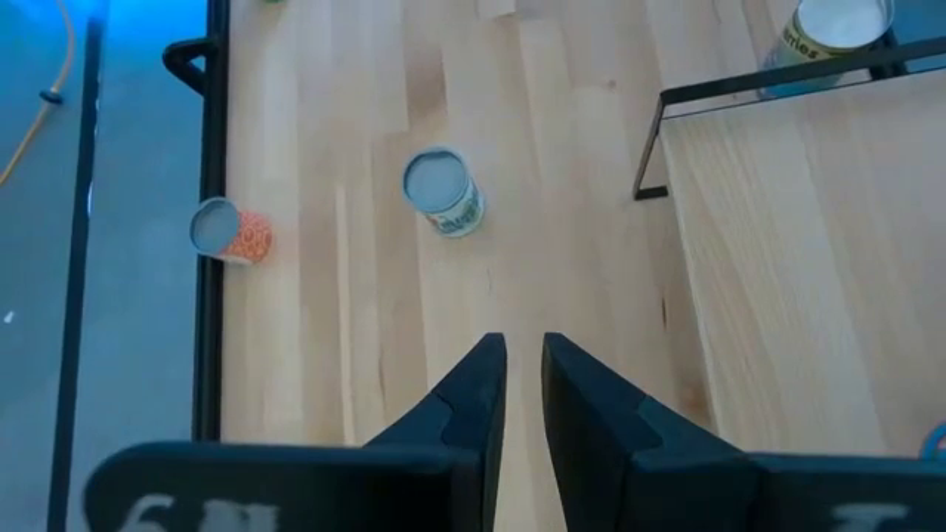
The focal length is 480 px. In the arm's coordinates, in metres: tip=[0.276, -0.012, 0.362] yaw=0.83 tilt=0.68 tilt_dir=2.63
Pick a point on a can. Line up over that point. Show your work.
Can: at (441, 191)
Where the gripper would land: (561, 408)
Error right in the image ≈ -0.096 m
Error up in the image ≈ 0.193 m
Image right, in the arm's axes = (cos(yaw), sin(yaw)) = (cos(0.83), sin(0.83)) = (0.675, 0.738)
Image up, in the arm's axes = (-sin(yaw), cos(yaw)) = (-0.738, 0.675)
Move = error right × image right + error up × image up = -0.096 × (0.675, 0.738) + 0.193 × (-0.738, 0.675) = (-0.207, 0.059) m
Goal = tip + move = (0.276, -0.012) + (-0.207, 0.059) = (0.069, 0.047) m
Length of the move = √((-0.207)² + 0.059²) = 0.215 m
Lined up before the move (within 0.02 m)? 0.215 ≥ 0.02, so no
